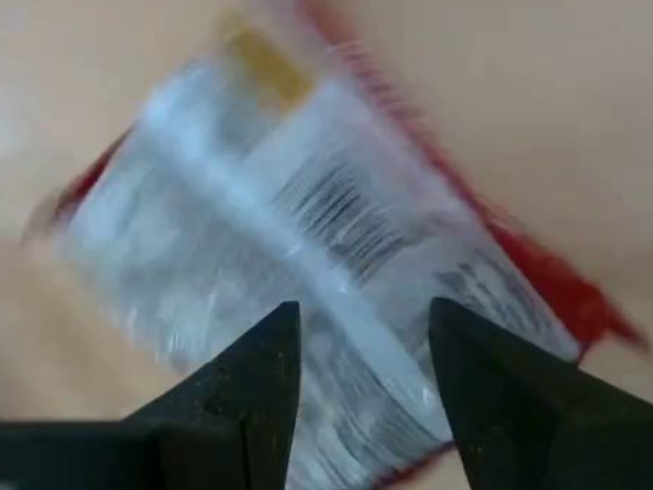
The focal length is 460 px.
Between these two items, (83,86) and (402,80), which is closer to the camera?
(402,80)

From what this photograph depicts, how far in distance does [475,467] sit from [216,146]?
0.277ft

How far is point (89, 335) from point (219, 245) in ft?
0.39

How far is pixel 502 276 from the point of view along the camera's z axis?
0.10 meters

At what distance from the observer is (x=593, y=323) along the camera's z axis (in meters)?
0.12

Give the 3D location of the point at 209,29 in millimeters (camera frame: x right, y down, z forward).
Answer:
(-39, -72, 155)

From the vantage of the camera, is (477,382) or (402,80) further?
(402,80)

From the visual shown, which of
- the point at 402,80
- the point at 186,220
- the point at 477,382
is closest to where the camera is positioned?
the point at 477,382

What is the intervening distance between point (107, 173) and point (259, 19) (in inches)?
2.81

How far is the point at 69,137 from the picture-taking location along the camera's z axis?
18.6 centimetres

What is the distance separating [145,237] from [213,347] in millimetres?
33

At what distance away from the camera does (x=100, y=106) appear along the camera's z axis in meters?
0.18

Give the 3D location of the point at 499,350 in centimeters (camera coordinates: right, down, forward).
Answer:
(2.9, 1.8, 7.9)

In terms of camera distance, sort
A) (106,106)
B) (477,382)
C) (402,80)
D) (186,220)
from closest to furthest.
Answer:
(477,382) → (186,220) → (402,80) → (106,106)

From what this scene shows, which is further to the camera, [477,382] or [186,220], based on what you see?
[186,220]

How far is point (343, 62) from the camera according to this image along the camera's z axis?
13.8 centimetres

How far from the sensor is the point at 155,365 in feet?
0.60

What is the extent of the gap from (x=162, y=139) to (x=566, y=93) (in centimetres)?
10.1

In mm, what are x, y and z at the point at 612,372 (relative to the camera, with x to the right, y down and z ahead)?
(75, 33, 122)

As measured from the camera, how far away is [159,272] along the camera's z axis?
0.390ft

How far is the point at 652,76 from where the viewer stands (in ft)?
0.36

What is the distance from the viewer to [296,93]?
9.9 centimetres

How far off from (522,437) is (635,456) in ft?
0.08
